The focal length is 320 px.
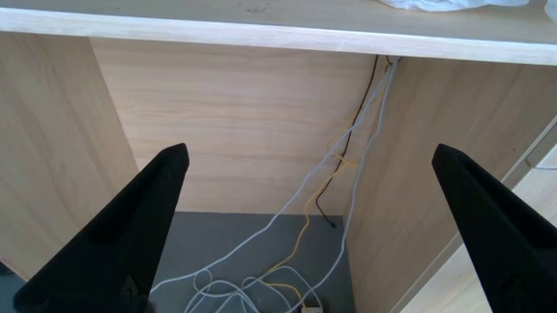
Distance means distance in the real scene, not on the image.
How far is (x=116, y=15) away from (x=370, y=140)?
810mm

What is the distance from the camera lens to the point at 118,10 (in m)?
0.225

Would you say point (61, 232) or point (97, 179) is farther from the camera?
point (97, 179)

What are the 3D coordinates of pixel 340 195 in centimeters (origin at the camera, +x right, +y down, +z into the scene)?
(22.9, 14.5, 115.5)

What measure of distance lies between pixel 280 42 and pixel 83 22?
0.428ft

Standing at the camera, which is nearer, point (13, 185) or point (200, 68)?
point (13, 185)

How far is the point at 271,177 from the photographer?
3.654 ft

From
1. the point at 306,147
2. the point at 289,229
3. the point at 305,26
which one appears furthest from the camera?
the point at 289,229

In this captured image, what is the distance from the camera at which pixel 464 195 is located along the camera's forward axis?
0.115 m

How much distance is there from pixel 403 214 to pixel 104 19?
676 millimetres

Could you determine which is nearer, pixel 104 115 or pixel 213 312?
pixel 104 115

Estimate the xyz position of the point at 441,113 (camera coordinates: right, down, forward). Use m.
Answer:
(0.303, -0.079, 0.586)

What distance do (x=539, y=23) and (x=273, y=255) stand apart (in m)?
1.025

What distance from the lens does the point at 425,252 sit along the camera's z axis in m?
0.619

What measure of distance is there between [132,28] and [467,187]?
0.714 ft

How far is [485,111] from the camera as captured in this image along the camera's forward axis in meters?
0.468

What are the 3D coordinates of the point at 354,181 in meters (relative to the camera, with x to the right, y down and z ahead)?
(0.263, 0.088, 1.093)

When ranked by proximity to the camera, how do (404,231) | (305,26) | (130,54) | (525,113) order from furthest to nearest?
(130,54), (404,231), (525,113), (305,26)

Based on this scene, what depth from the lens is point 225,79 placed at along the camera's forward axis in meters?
0.855

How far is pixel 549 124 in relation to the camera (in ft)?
1.185

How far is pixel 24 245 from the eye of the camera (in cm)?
64.0

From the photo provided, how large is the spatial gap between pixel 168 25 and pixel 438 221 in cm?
55.7

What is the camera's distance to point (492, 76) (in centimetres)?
45.9
